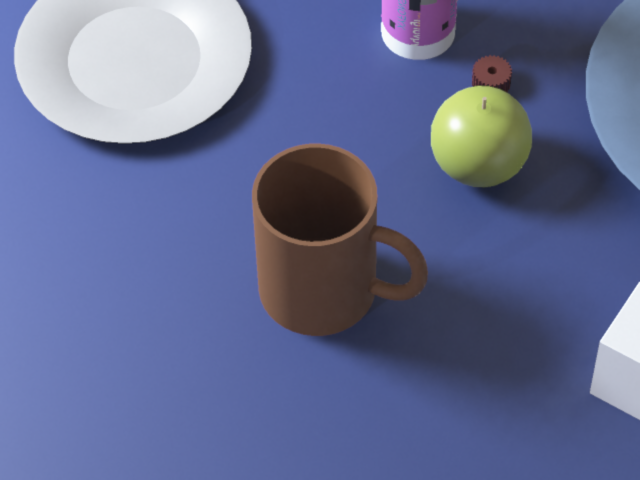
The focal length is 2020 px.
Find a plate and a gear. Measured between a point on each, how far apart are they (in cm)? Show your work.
Plate: at (131, 64), depth ≈ 139.1 cm
Gear: at (492, 73), depth ≈ 137.8 cm
Gap across the image ≈ 24.8 cm
Depth gap = 139.1 − 137.8 = 1.3 cm
Distance = √(gap across the image² + depth gap²) = √(24.8² + 1.3²) = 24.8 cm
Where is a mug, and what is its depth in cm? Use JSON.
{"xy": [318, 212], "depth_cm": 128.5}
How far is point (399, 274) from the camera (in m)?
1.297
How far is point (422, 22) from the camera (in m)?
1.362
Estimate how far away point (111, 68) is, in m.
1.389
